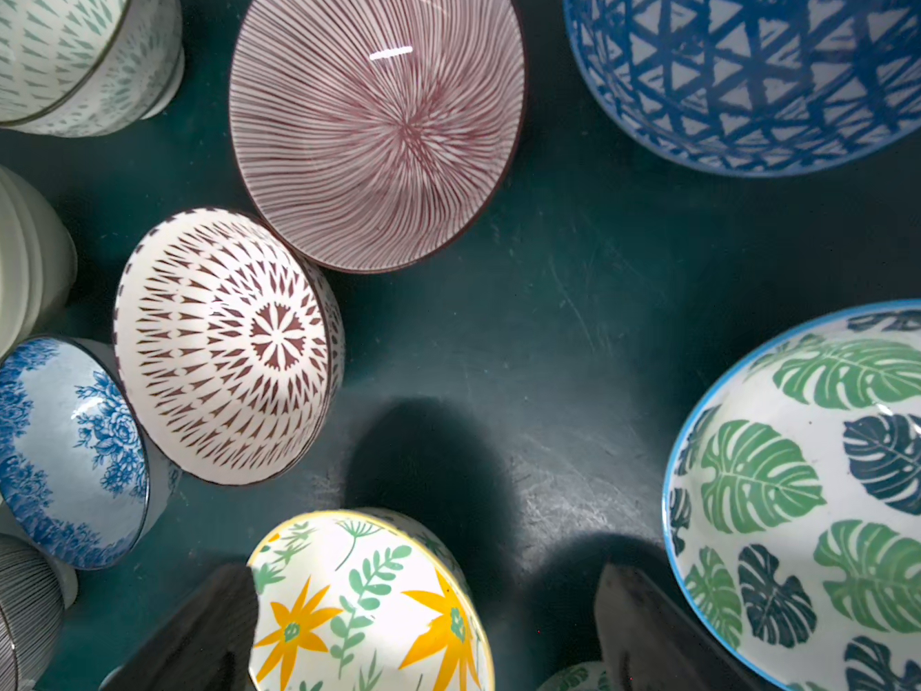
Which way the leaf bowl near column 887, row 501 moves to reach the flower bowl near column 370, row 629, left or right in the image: left.
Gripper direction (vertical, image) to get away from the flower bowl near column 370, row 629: up.
